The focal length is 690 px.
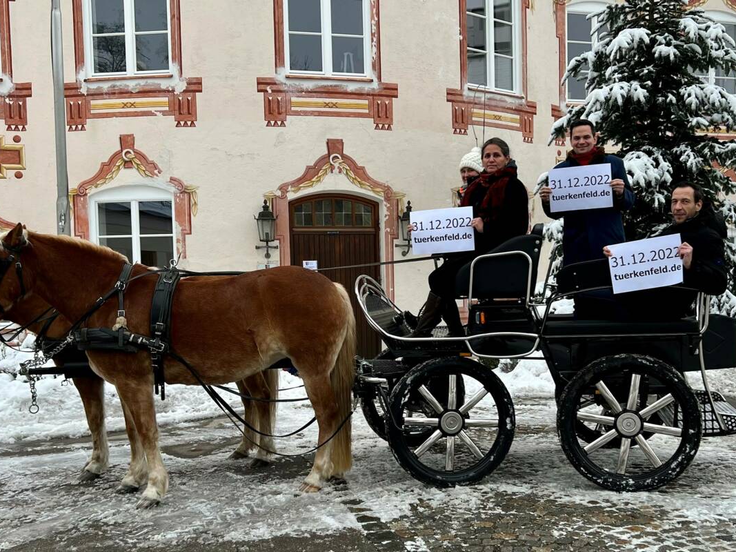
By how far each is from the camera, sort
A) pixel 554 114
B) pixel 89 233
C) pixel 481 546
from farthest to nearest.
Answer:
1. pixel 554 114
2. pixel 89 233
3. pixel 481 546

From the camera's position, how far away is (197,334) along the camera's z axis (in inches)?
164

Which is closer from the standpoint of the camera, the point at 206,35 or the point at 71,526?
the point at 71,526

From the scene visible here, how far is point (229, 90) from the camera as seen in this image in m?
9.35

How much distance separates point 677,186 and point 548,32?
313 inches

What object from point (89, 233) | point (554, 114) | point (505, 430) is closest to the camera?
point (505, 430)

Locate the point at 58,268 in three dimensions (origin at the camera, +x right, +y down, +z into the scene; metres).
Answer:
(-1.93, -0.05, 4.22)

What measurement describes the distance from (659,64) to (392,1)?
3736 mm

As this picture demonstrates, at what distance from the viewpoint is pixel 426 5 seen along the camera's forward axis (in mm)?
10032

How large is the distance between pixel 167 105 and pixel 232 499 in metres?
6.65

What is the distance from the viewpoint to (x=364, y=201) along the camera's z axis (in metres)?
10.0

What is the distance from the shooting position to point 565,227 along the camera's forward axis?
478 cm

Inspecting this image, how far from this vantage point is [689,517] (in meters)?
3.60

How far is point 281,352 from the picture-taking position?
167 inches

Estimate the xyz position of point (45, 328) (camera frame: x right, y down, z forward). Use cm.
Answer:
(-217, 35, 457)

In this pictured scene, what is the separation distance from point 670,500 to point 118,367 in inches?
129

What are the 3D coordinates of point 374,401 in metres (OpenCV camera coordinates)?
(0.05, 0.99, 5.41)

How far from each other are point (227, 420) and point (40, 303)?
8.60ft

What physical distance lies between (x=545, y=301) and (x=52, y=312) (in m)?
3.27

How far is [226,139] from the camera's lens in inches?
369

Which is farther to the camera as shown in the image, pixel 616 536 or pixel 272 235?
pixel 272 235

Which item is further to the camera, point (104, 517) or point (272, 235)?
point (272, 235)

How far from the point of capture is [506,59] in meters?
10.9
